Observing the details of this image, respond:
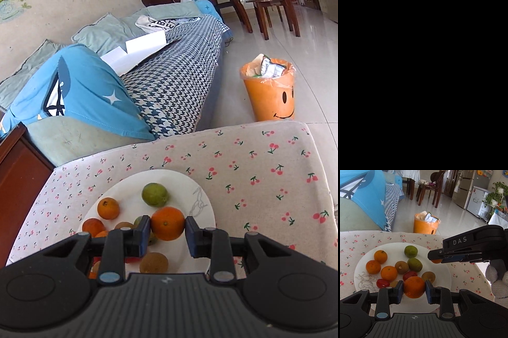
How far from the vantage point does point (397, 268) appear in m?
0.22

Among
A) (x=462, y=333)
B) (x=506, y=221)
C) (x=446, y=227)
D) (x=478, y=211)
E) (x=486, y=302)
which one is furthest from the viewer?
(x=478, y=211)

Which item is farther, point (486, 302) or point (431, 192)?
point (431, 192)

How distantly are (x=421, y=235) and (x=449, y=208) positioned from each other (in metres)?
2.36

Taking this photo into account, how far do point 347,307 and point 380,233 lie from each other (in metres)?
0.31

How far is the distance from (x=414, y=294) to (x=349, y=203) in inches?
12.49

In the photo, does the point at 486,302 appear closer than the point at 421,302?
Yes

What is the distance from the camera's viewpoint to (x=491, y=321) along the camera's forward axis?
48mm

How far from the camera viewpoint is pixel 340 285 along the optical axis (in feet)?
0.56

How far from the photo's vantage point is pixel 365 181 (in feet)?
0.76

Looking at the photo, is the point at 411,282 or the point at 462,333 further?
the point at 411,282

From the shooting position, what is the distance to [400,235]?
1.158ft

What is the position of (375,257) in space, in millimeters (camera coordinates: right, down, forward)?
(-107, 7, 229)

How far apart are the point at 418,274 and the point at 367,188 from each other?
272 mm

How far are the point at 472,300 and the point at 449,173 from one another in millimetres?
5463

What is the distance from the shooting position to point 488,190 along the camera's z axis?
6.268ft

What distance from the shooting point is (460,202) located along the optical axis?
9.615 feet

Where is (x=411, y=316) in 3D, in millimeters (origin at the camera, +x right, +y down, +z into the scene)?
(-7, 37, 59)

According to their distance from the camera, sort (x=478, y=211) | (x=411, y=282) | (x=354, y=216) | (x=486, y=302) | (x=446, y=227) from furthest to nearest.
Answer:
(x=478, y=211)
(x=446, y=227)
(x=354, y=216)
(x=411, y=282)
(x=486, y=302)

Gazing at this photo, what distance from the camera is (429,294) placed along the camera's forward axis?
103 millimetres

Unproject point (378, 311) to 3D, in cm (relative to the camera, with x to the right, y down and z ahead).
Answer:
(-2.9, 3.8, 6.1)

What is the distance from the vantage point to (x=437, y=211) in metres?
1.92

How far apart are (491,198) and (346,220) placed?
8.432 ft
